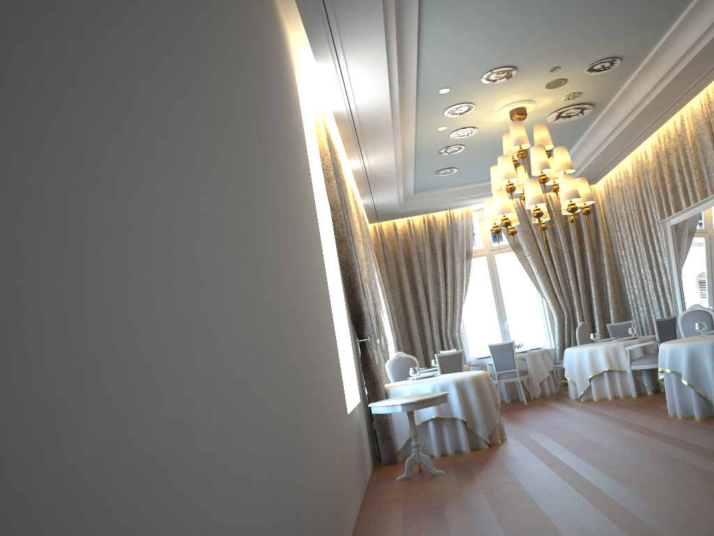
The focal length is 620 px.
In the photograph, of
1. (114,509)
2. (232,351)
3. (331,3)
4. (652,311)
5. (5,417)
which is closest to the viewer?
(5,417)

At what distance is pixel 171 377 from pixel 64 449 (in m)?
0.55

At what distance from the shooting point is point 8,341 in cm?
101

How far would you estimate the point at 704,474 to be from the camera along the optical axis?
15.1 feet

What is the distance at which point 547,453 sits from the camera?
20.4ft

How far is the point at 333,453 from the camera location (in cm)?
428

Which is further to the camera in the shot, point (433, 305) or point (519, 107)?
point (433, 305)

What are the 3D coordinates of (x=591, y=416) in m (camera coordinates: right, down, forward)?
(3.09, 1.95, 8.15)

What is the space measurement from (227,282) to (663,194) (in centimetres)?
986

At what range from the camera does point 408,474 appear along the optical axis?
20.1 feet

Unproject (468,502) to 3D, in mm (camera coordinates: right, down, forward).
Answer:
(873, 1842, 4855)

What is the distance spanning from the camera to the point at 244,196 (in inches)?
114

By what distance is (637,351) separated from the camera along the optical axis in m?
9.49

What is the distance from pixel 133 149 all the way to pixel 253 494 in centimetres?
129

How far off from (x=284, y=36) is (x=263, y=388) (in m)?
3.91

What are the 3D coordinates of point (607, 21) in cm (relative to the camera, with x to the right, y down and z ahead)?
(266, -262, 657)

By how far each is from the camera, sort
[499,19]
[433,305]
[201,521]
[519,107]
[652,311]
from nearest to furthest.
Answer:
[201,521]
[499,19]
[519,107]
[652,311]
[433,305]

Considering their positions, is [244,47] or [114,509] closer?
[114,509]

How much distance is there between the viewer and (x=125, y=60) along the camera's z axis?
1.71 metres

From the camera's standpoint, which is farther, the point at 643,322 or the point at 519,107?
the point at 643,322

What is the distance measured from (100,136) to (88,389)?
611 mm

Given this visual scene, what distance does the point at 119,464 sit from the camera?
130 cm

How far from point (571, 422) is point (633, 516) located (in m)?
4.16
